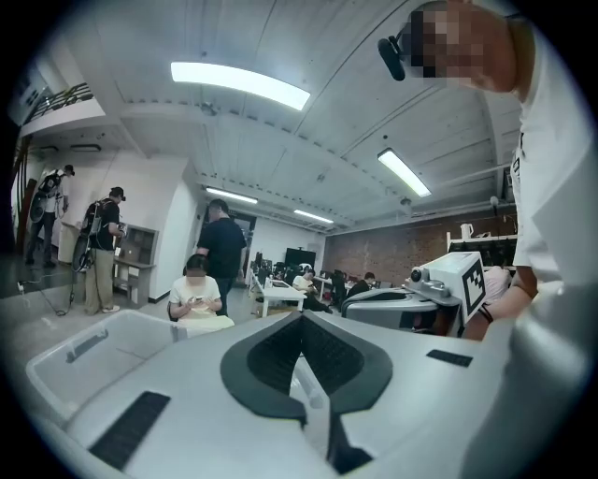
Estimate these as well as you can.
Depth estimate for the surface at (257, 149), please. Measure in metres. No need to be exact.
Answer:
2.04
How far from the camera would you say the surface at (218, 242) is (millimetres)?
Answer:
1412
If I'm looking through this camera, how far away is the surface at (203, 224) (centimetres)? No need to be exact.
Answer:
444
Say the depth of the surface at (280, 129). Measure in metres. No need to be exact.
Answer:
1.62
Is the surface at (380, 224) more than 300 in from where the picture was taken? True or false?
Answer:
false
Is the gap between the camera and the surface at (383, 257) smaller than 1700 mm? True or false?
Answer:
false
